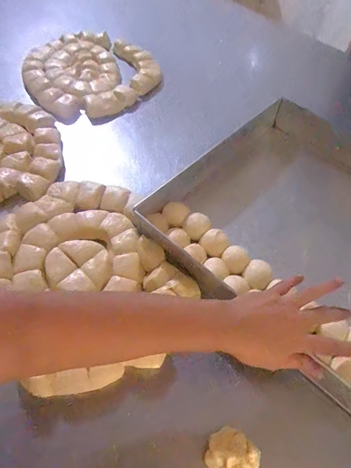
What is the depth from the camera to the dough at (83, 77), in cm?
75.1
